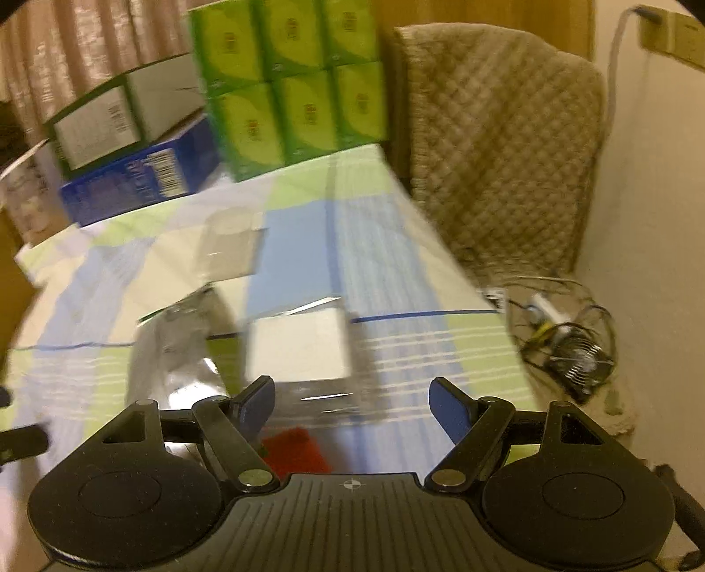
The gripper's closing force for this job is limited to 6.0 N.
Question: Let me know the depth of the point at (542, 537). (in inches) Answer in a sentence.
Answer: It's roughly 1.4 inches from the lens.

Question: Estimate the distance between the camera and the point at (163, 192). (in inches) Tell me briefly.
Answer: About 16.3 inches.

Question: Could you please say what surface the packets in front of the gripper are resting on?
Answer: They are resting on a table covered with a checked cloth in blue, green and cream.

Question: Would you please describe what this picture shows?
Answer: A black gripper reaches over a table holding several packets and boxes, with a stack of green packages at the back and a covered chair holding some cables and electronics to the right.

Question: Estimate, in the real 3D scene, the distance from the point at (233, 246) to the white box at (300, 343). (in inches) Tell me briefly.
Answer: Close to 6.8 inches.

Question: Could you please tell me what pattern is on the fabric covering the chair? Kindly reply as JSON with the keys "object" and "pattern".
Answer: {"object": "chair cover", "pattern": "quilted diamond"}

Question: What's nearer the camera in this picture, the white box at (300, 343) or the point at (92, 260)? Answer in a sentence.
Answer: The nearer one is the white box at (300, 343).

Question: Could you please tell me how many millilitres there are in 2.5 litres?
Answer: There are 2500 millilitres in 2.5 litres.

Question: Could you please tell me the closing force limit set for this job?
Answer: The closing force limit for this job is 6.0 N.

